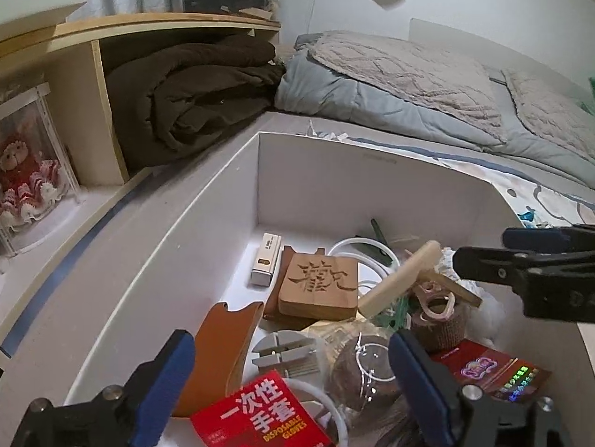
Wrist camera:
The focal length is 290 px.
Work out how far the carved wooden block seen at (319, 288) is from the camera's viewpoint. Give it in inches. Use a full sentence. Measured from the camera, the carved wooden block seen at (319, 288) is 9 in away.
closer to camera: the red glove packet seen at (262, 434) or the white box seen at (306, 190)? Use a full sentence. For the red glove packet seen at (262, 434) versus the white box seen at (306, 190), closer to the camera is the red glove packet.
